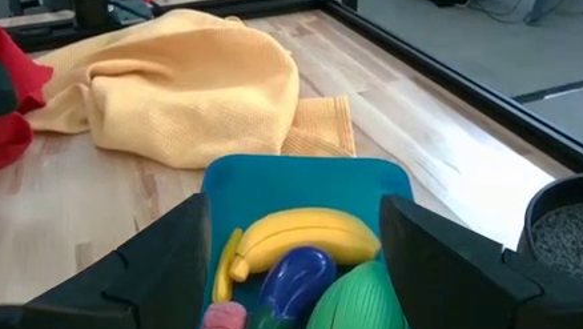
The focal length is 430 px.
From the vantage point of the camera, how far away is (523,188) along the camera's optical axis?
1.220 feet

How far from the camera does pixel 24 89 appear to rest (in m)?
0.428

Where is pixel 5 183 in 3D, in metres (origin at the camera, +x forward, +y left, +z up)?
(0.361, 0.248, -0.016)

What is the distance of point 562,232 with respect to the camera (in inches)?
8.56

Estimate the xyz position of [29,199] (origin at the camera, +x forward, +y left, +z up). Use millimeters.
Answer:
(346, 216, -29)

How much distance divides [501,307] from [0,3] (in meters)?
3.199

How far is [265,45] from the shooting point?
0.481 m

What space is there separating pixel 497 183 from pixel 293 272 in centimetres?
21.8

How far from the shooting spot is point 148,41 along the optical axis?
0.485 m

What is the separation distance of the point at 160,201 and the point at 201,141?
65 millimetres

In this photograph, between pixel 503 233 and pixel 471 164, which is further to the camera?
pixel 471 164

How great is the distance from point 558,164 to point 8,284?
449mm

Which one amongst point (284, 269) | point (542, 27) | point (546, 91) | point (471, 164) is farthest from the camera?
point (542, 27)

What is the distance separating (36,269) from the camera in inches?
11.52

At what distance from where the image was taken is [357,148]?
0.411 metres

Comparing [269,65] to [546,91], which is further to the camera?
[546,91]

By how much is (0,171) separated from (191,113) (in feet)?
0.584

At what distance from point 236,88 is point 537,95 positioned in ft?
7.270

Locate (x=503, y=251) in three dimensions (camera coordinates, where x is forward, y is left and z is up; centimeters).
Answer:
(7.9, -3.7, -1.5)

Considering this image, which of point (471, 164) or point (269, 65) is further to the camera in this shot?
point (269, 65)

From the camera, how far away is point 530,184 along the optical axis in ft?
1.236

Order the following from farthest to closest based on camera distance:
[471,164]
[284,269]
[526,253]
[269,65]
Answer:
[269,65], [471,164], [284,269], [526,253]

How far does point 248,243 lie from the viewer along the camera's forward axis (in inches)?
10.82
